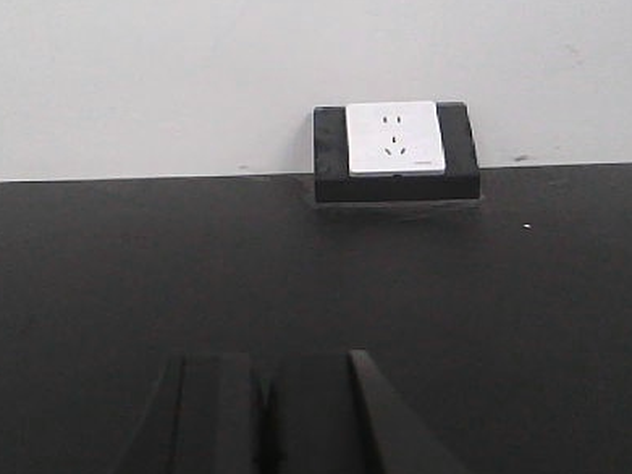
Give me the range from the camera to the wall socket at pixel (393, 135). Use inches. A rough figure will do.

about 29in

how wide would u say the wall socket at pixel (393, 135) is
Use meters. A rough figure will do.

about 0.08m

